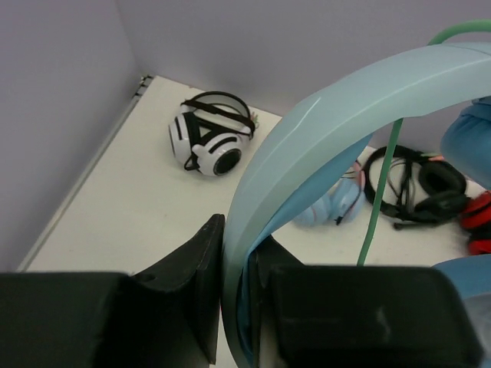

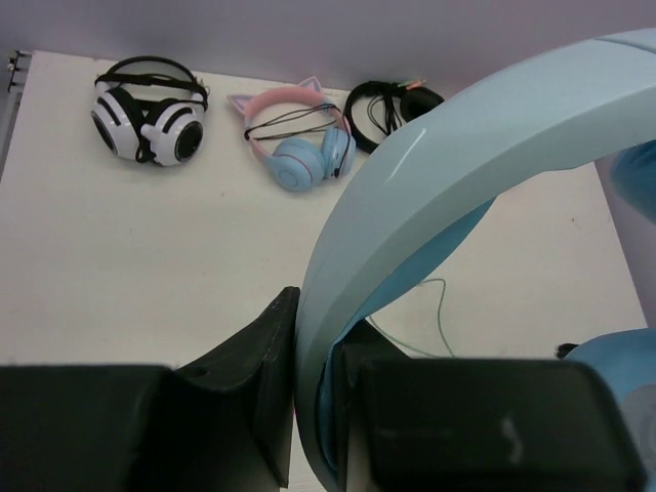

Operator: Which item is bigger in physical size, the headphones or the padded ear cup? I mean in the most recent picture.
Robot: the headphones
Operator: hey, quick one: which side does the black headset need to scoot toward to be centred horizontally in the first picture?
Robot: left
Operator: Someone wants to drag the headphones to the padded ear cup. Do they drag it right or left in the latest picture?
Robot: right
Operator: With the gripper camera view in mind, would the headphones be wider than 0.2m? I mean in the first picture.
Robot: no
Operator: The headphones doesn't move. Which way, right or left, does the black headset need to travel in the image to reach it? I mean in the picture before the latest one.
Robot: left
